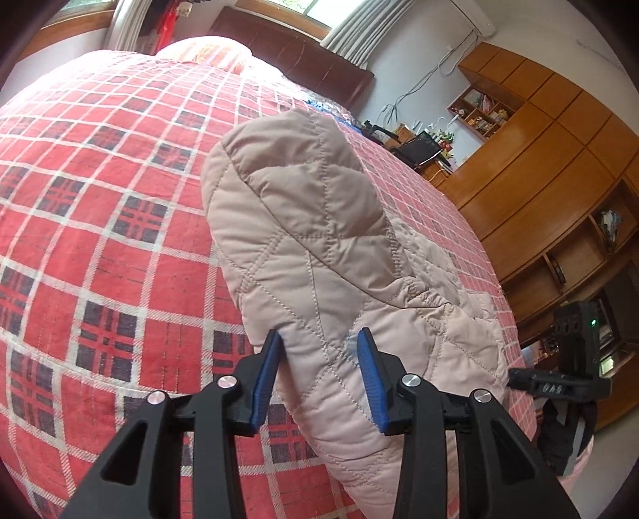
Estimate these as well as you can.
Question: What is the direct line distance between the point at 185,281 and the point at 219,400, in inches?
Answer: 5.0 in

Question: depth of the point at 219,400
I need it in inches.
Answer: 2.6 in

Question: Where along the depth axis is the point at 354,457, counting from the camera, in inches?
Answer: 4.0 in

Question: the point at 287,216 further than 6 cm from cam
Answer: Yes

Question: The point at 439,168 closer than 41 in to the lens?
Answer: No

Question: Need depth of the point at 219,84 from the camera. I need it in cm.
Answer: 38.3 cm

